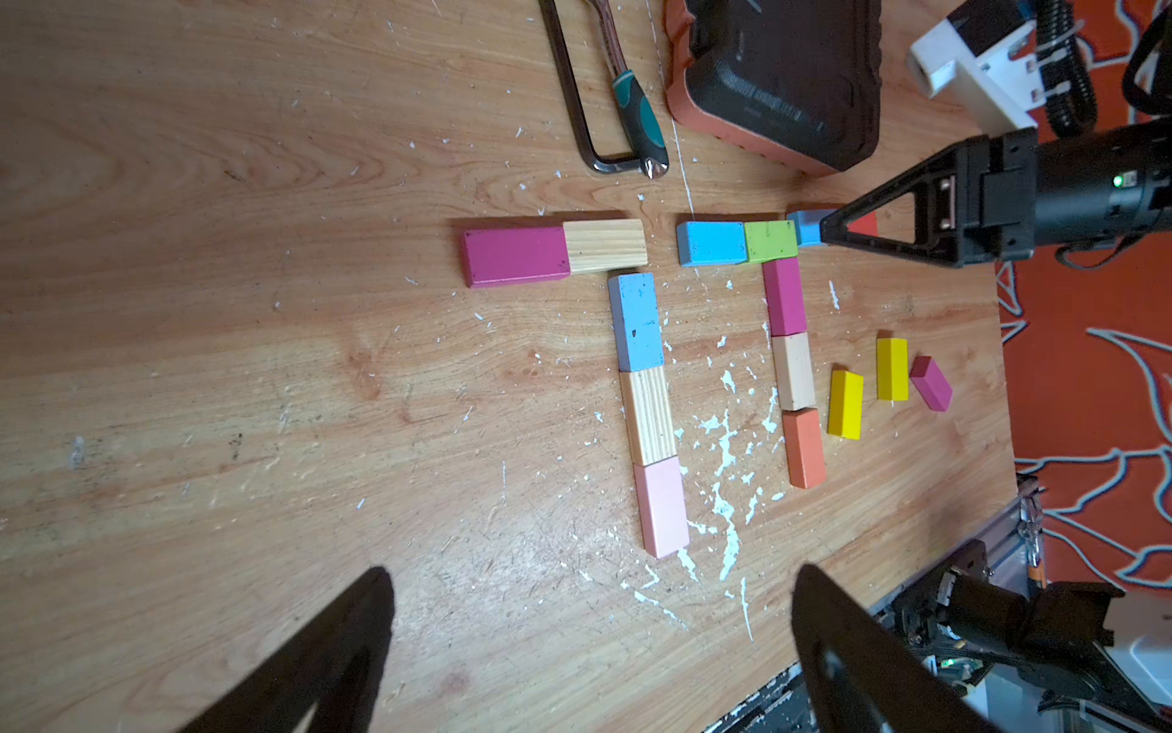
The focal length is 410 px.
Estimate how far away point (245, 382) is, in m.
0.19
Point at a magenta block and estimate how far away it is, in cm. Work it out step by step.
Pixel: (506, 255)
Opposite edges: (463, 260), (567, 250)
Span in pixels = √((567 − 463)² + (260 − 250)²) = 104 px
Actual span ≈ 6.1 cm
Distance = focal length × actual span / span in pixels = 410 × 6.1 / 104 = 24.0 cm
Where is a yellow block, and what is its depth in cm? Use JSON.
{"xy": [844, 426], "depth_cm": 38.0}
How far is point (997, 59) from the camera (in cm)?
24.6
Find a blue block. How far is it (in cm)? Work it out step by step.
Pixel: (632, 288)
Opposite edges: (614, 325), (658, 319)
Span in pixels = √((658 − 614)² + (325 − 319)²) = 44 px
Actual span ≈ 3.1 cm
Distance = focal length × actual span / span in pixels = 410 × 3.1 / 44 = 28.9 cm
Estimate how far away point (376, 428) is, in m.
0.21
